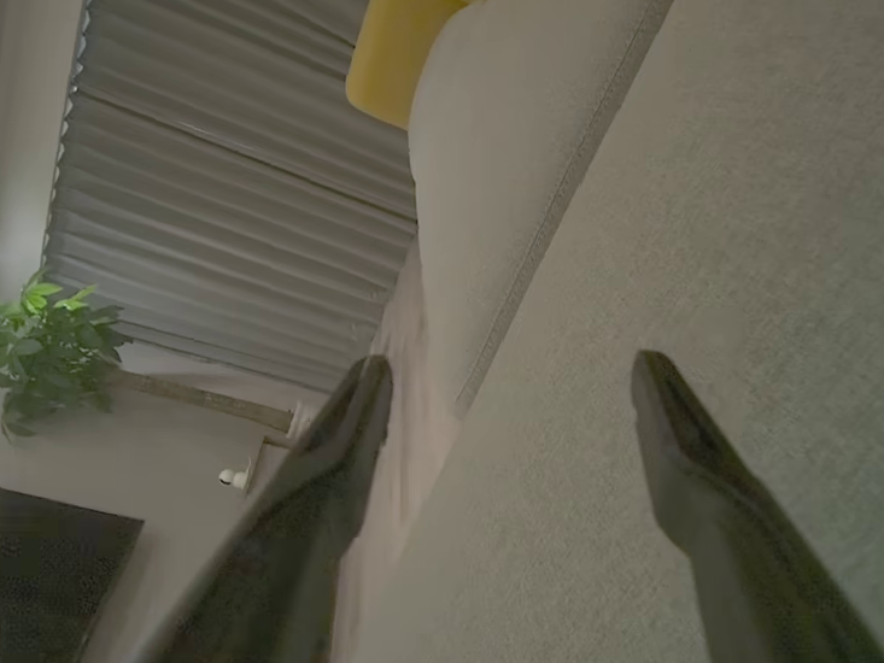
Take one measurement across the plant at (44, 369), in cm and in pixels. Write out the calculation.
Physical size ≈ 76.9 cm
Edges: (27, 436), (65, 291)
Size in the image = sqrt((65 - 27)^2 + (436 - 291)^2) = 150 px
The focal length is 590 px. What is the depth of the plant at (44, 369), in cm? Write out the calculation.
Depth = focal length * physical size / size in the image = 590 * 76.9 / 150 = 302.5 cm
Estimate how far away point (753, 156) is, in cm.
21.7
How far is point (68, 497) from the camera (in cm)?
268.6
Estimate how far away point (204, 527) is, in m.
2.85
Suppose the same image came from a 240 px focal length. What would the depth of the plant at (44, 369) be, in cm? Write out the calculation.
Depth = focal length * physical size / size in the image = 240 * 76.9 / 150 = 123.0 cm
